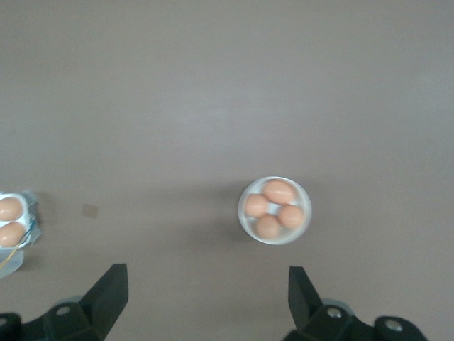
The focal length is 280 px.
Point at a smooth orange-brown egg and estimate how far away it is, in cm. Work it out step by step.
Position in the image: (278, 191)
Edge pixels: (264, 186), (295, 197)
Size in pixels = sqrt((295 - 264)^2 + (197 - 186)^2) = 33 px
Physical size: about 5.7 cm
Distance = focal length * physical size / size in pixels = 280 * 5.7 / 33 = 48.4 cm
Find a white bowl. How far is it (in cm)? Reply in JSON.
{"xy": [287, 236], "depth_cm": 47.6}
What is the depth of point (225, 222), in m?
0.52
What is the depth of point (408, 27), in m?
0.49
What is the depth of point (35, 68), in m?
0.49
